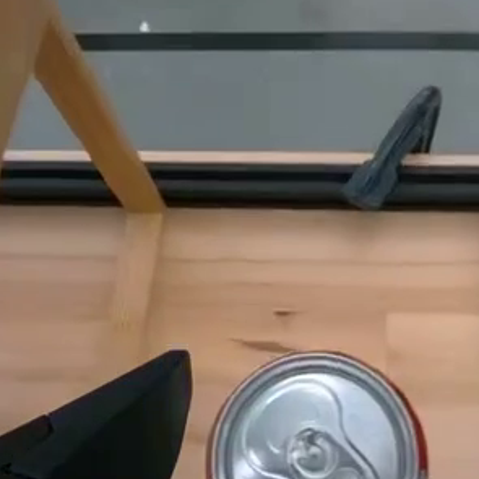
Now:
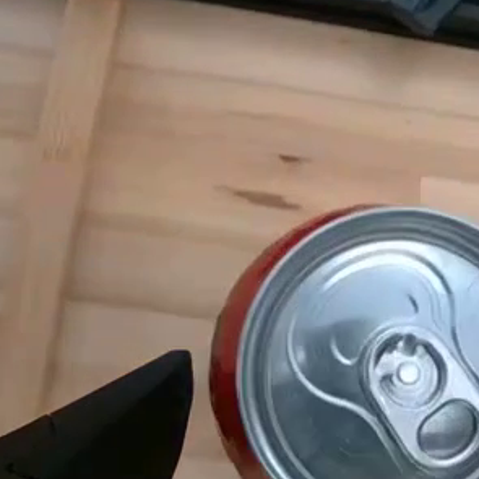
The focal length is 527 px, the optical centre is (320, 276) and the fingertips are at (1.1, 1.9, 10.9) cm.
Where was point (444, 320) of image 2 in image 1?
[334, 419]
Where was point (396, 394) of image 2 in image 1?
[309, 467]
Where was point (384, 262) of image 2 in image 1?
[297, 388]
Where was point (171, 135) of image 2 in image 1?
[199, 305]
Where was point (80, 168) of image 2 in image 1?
[137, 335]
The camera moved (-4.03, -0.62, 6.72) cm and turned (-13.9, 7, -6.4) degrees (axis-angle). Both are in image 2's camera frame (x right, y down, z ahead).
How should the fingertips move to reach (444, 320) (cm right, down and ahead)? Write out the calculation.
Same point in image 1: (334, 419)
Lens distortion: small
Without the rotation = (334, 419) rotated by (13.9, -7, 6.4) degrees = (261, 285)
Parallax in x = 261 - 444 = -183 px
Pixels from centre = 261 - 320 = -59 px
Depth = (focal length · move right - pixels from centre · move ahead) / parallax = (527 · (-4.03) - (-59) · 6.72) / (-183) = (-2123.81 - (-396.48)) / (-183) = -1727.33 / (-183) = 9.4 cm
Right of the camera = (x - centre x) · depth / focal length = (444 - 320) · 9.4 / 527 = 2.2 cm
Down from the camera = (y - centre y) · depth / focal length = (320 - 276) · 9.4 / 527 = 0.8 cm
Offset = (right, down, depth) - fingertips = (2.2, 0.8, 9.4) - (1.1, 1.9, 10.9) = (1.1, -1.1, -1.5) cm
Is that point where the fingertips would close? maybe
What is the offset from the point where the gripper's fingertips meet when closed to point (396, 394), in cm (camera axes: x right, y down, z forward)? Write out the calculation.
Same point in image 1: (309, 467)
Lens distortion: small
Without the rotation = (309, 467) rotated by (13.9, -7, 6.4) degrees = (233, 327)
Parallax in x = 233 - 396 = -163 px
Pixels from centre = 233 - 320 = -87 px
Depth = (focal length · move right - pixels from centre · move ahead) / parallax = (527 · (-4.03) - (-87) · 6.72) / (-163) = (-2123.81 - (-584.64)) / (-163) = -1539.17 / (-163) = 9.4 cm
Right of the camera = (x - centre x) · depth / focal length = (396 - 320) · 9.4 / 527 = 1.4 cm
Down from the camera = (y - centre y) · depth / focal length = (394 - 276) · 9.4 / 527 = 2.1 cm
Offset = (right, down, depth) - fingertips = (1.4, 2.1, 9.4) - (1.1, 1.9, 10.9) = (0.3, 0.2, -1.5) cm
Is that point where the fingertips would close? yes
